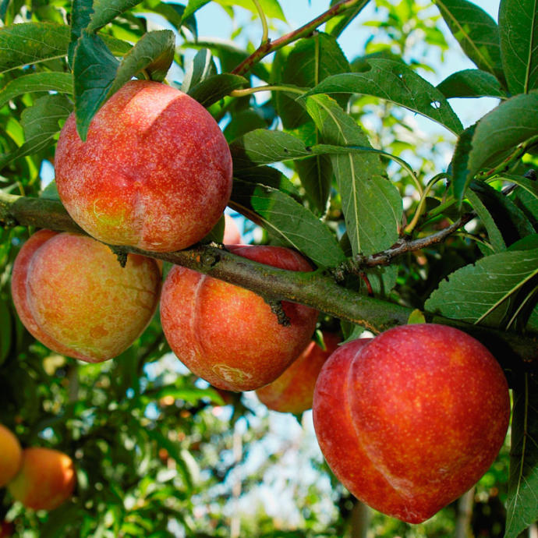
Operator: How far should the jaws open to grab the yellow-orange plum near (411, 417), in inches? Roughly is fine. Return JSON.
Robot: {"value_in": 2}
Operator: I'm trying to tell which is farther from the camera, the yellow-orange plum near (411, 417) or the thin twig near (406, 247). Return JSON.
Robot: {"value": "thin twig"}
